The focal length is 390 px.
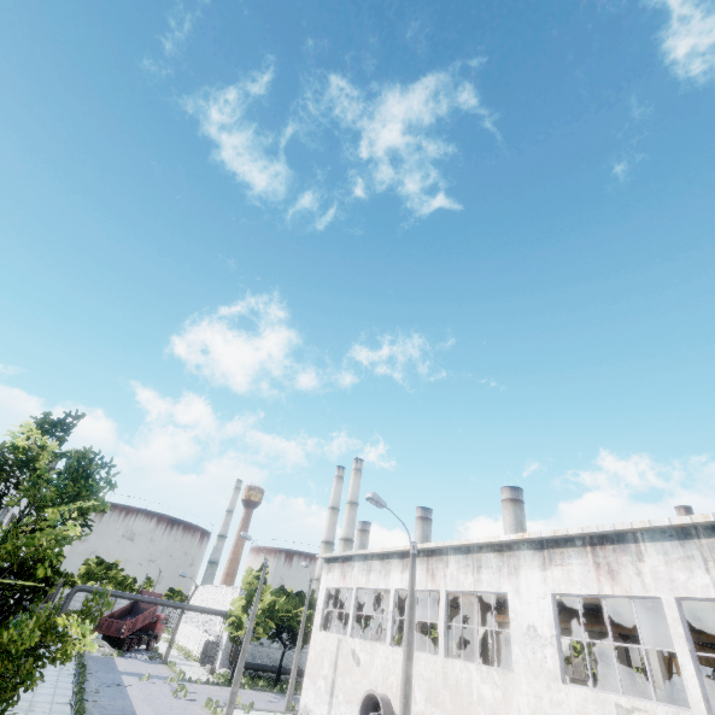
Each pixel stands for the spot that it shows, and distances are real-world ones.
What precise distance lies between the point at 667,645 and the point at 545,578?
512cm

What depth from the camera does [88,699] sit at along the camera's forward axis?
22.8 meters

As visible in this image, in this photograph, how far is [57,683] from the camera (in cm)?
2508

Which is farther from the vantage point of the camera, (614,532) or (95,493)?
(614,532)

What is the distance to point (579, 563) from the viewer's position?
14306 millimetres

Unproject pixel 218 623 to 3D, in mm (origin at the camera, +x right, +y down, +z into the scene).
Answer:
(-16839, 32500, 46409)

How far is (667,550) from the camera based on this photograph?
12.3 metres

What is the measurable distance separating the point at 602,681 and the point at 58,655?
34.1m

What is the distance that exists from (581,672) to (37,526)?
44664 millimetres

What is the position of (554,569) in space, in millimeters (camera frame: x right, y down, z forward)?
(7511, 8215, 14974)

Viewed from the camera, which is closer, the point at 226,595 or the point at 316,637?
the point at 316,637

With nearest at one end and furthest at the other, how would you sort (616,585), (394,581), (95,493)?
(95,493) < (616,585) < (394,581)

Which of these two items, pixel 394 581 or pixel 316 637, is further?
pixel 316 637

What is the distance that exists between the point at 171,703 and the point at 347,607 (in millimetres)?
21749

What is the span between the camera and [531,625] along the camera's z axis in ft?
48.7

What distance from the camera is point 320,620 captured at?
26758 millimetres

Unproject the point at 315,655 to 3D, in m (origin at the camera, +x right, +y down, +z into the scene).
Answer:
(-2.83, 19.87, 25.55)

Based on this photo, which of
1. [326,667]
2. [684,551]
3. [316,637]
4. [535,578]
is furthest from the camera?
[316,637]

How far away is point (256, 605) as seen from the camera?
2624cm

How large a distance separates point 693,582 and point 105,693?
3316 cm

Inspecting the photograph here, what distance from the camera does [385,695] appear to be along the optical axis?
19182 mm

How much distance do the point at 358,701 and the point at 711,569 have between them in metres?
18.5

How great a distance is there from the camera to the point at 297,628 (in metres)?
38.9
